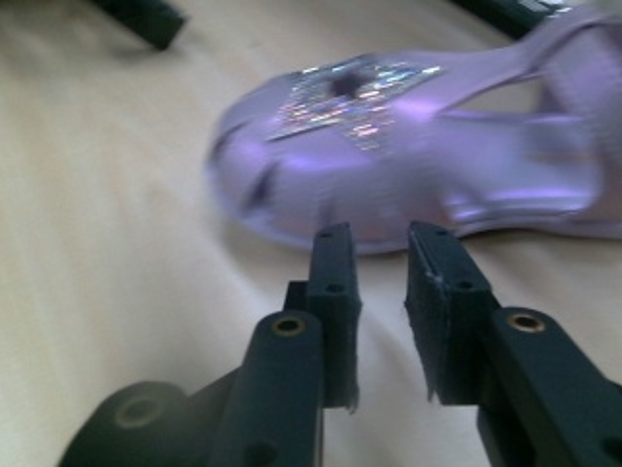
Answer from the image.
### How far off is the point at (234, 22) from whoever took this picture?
The depth is 23.0 centimetres.

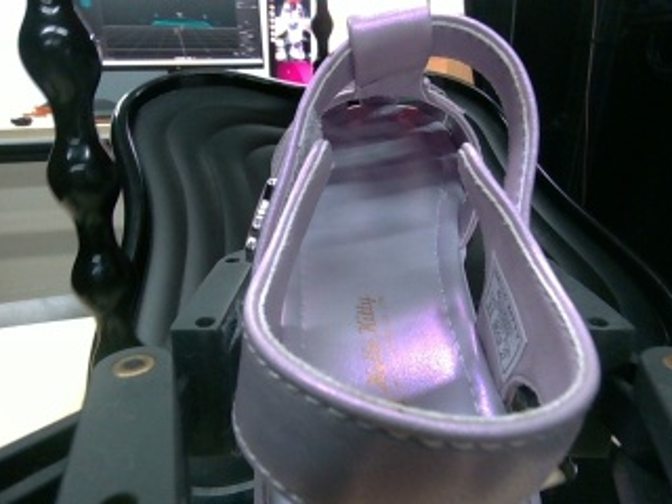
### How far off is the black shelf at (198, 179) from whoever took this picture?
The depth is 26.9 centimetres.

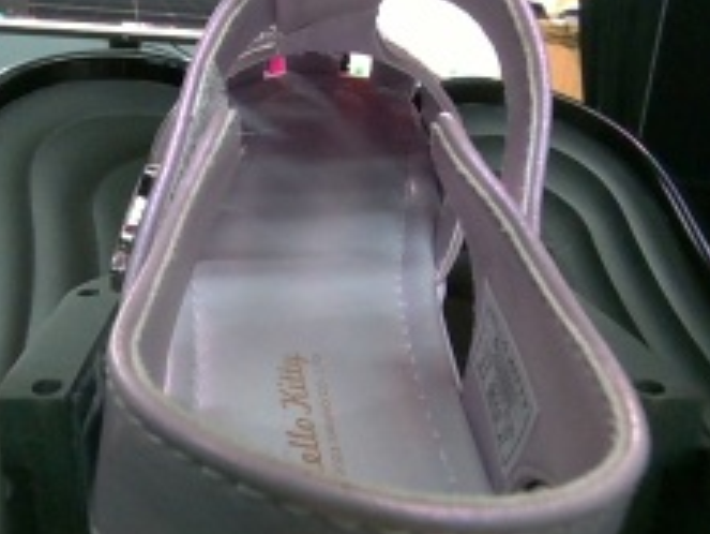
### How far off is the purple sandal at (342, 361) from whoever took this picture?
The depth is 11.8 centimetres.

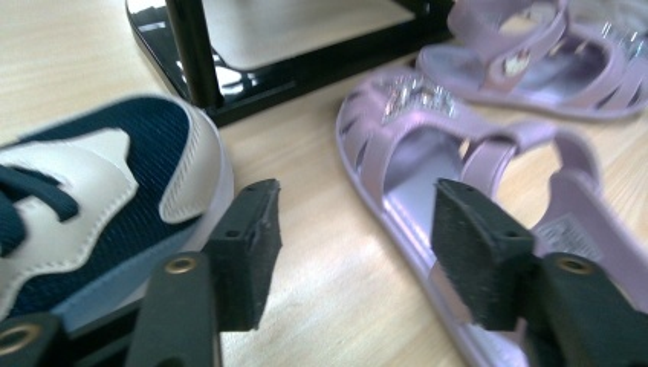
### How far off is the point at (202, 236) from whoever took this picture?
The depth is 13.4 centimetres.

